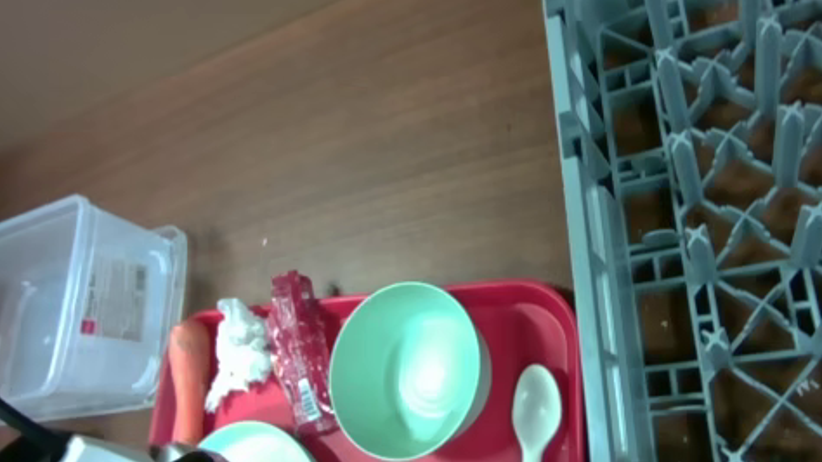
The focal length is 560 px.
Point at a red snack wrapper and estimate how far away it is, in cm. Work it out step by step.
Position in the image: (297, 337)
Opposite edges: (288, 273), (311, 435)
Apparent size = √((311 − 288)² + (435 − 273)²) = 164 px
Physical size ≈ 13.1 cm
Distance from the camera = focal length × physical size ÷ apparent size = 560 × 13.1 ÷ 164 = 44.7 cm
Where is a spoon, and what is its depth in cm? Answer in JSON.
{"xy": [536, 405], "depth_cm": 37.5}
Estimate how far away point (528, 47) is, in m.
0.465
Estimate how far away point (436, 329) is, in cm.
42.6
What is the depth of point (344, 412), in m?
0.392
